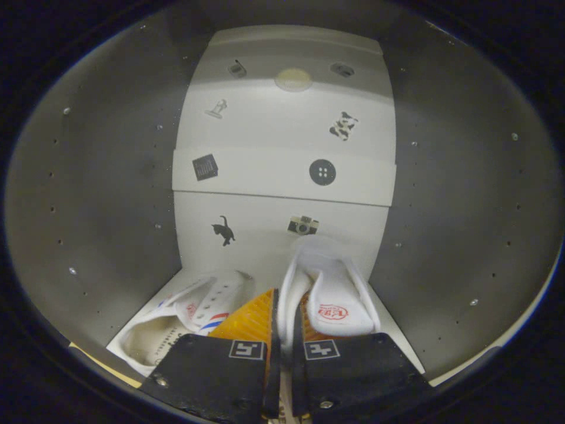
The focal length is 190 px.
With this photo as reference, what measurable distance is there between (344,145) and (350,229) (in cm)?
14.6

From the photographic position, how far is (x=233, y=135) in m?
0.255

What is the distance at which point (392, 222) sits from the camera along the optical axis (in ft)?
0.857

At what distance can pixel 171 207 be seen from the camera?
271mm

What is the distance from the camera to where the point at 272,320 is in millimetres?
101

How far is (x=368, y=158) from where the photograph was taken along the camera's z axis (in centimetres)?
25.9

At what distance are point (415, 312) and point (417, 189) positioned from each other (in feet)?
0.568

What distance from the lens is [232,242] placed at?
0.952ft

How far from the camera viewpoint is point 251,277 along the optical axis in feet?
0.999

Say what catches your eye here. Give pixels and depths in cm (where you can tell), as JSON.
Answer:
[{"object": "white back panel", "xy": [282, 176], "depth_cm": 26.7}, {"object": "white shoe", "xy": [338, 295]}, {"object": "shoe cabinet", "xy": [94, 195]}, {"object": "round light", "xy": [293, 78], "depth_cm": 23.5}]

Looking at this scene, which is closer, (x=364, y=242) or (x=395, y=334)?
(x=395, y=334)

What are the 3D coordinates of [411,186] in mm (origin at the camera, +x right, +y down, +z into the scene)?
(172, -41, 215)

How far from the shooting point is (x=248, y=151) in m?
0.260

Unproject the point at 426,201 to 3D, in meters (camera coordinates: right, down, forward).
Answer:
(0.169, -0.017, 0.179)

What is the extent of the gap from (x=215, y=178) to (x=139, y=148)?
124mm

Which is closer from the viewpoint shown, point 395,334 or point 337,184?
point 395,334

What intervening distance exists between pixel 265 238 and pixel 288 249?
40 mm
